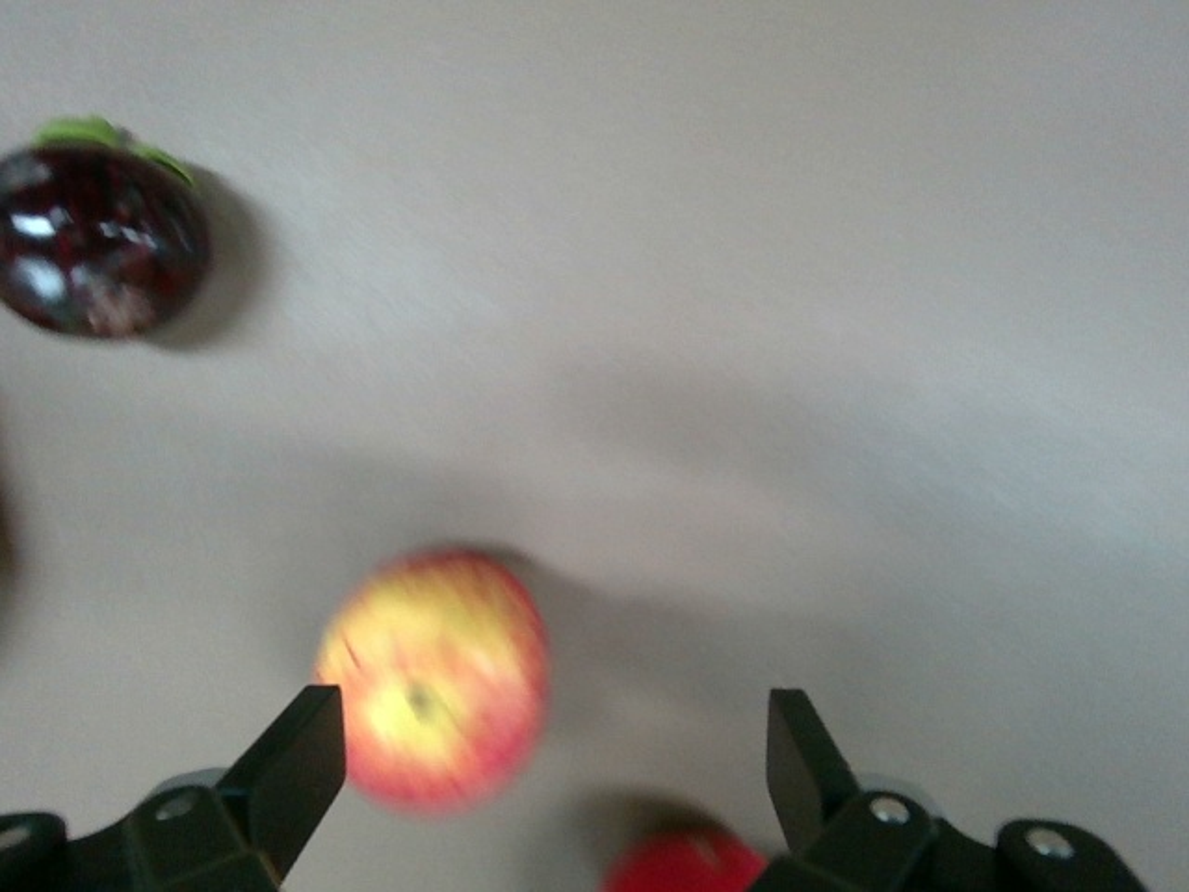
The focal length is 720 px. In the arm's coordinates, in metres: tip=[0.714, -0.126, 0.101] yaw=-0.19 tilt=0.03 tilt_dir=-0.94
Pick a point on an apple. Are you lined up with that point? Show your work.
Apple: at (437, 679)
Going straight down, the gripper lands at: (566, 591)
Gap right in the image ≈ -0.036 m
Gap up in the image ≈ -0.006 m
Image right, in the arm's axes = (cos(yaw), sin(yaw)) = (cos(-0.19), sin(-0.19)) = (0.982, -0.189)
Image up, in the arm's axes = (-sin(yaw), cos(yaw)) = (0.189, 0.982)
Move = gap right × image right + gap up × image up = -0.036 × (0.982, -0.189) + (-0.006) × (0.189, 0.982) = (-0.036, 0.001) m
Target = tip + move = (0.714, -0.126) + (-0.036, 0.001) = (0.678, -0.125) m
Length of the move = √((-0.036)² + 0.001²) = 0.036 m
Lined up (within 0.02 m)? 0.036 ≥ 0.02, so no
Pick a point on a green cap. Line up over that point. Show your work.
Green cap: at (78, 132)
Going straight down, the gripper lands at: (566, 591)
Gap right in the image ≈ -0.141 m
Gap up in the image ≈ 0.155 m
Image right, in the arm's axes = (cos(yaw), sin(yaw)) = (cos(-0.19), sin(-0.19)) = (0.982, -0.189)
Image up, in the arm's axes = (-sin(yaw), cos(yaw)) = (0.189, 0.982)
Move = gap right × image right + gap up × image up = -0.141 × (0.982, -0.189) + 0.155 × (0.189, 0.982) = (-0.109, 0.179) m
Target = tip + move = (0.714, -0.126) + (-0.109, 0.179) = (0.605, 0.053) m
Length of the move = √((-0.109)² + 0.179²) = 0.210 m
Already lined up (within 0.02 m)? 0.210 ≥ 0.02, so no
